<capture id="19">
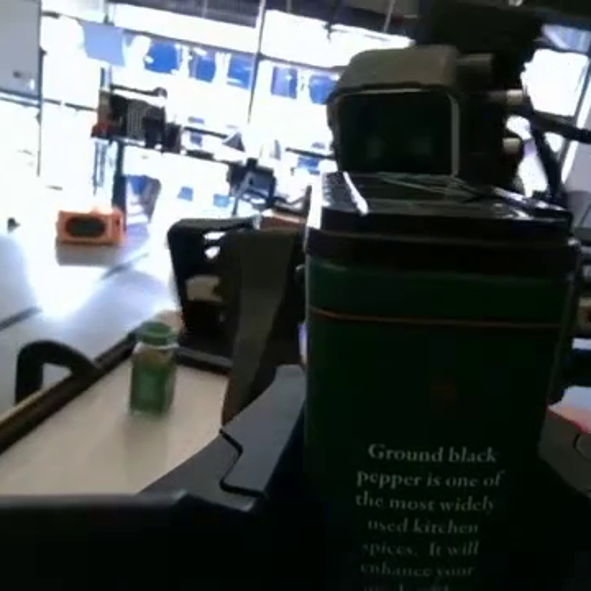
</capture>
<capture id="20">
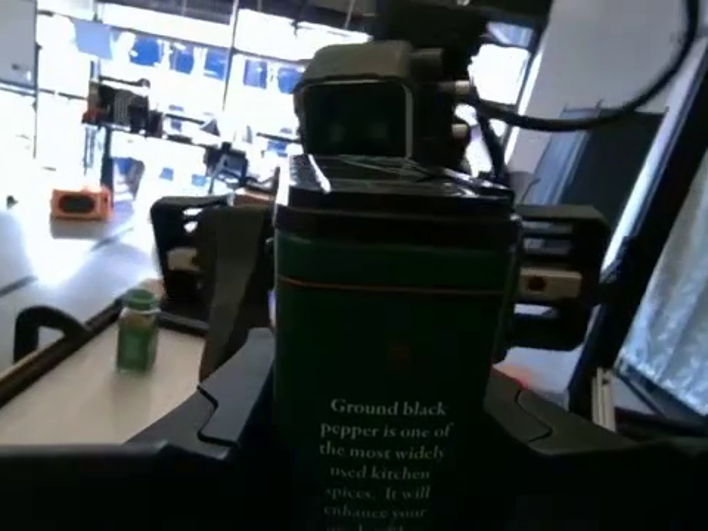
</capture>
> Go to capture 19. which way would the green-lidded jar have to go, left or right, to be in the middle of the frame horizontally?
right
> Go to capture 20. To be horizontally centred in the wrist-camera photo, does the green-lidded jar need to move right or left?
right
